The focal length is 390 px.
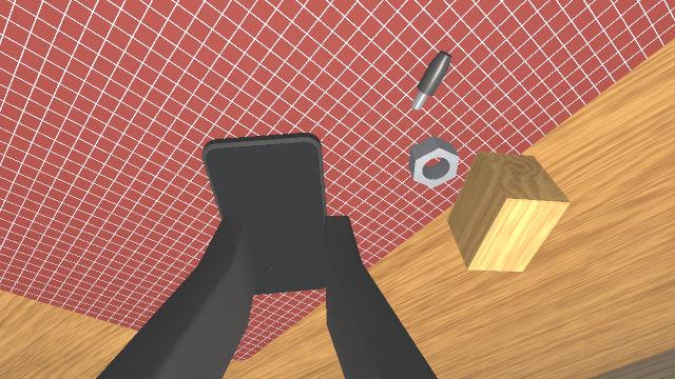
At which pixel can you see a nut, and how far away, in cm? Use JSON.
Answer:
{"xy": [437, 170], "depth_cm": 24.3}

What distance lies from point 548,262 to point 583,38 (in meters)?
0.193

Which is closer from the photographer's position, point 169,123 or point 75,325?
point 169,123

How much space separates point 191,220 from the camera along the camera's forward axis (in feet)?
0.858

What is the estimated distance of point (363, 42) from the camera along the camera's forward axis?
0.637 feet

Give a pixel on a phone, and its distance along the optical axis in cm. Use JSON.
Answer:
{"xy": [274, 204], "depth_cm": 24.7}

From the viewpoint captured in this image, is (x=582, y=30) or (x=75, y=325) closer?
(x=582, y=30)

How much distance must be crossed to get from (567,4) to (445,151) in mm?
90

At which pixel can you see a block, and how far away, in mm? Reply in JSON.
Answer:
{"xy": [504, 212], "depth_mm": 214}

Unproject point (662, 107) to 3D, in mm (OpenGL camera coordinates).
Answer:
(195, 49, -236)

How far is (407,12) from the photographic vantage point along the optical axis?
0.612 feet

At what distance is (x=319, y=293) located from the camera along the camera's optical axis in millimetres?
324

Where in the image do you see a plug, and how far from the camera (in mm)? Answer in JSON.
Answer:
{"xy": [431, 78], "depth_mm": 199}

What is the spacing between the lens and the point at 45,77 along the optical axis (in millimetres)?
193

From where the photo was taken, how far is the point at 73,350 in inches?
13.98

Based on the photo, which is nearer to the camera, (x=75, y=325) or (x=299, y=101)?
(x=299, y=101)

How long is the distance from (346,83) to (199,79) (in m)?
0.075

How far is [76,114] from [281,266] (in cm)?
15.7

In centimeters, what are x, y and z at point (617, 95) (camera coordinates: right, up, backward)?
(16.2, 5.5, -22.8)

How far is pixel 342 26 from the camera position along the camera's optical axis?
189 millimetres

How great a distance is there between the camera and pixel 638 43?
206 mm
